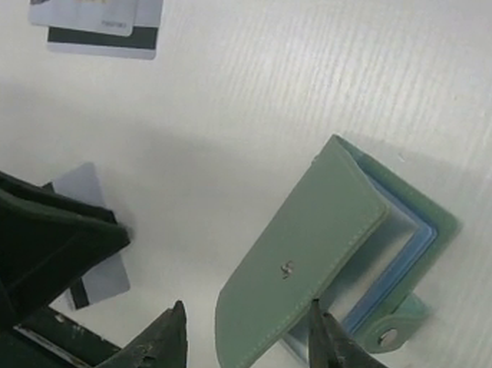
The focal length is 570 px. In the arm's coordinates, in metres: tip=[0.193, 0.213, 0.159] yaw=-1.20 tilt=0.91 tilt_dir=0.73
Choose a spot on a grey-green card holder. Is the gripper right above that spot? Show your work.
Grey-green card holder: at (301, 265)
Where the gripper would land: (374, 275)
Offset right in the image ≈ -0.021 m
Offset up in the image ≈ 0.008 m
Image right, in the arm's axes = (cos(yaw), sin(yaw)) = (cos(-1.20), sin(-1.20)) = (0.362, -0.932)
Image up, in the arm's axes = (-sin(yaw), cos(yaw)) = (0.932, 0.362)
Move = offset right · image right + offset up · image up = -0.021 · (0.362, -0.932) + 0.008 · (0.932, 0.362) = (0.000, 0.022) m
New position = tip + move = (0.193, 0.213) + (0.000, 0.022) = (0.193, 0.235) m
Length of the move = √(0.000² + 0.022²) = 0.022 m
Lined up (within 0.02 m)? 0.022 ≥ 0.02, so no
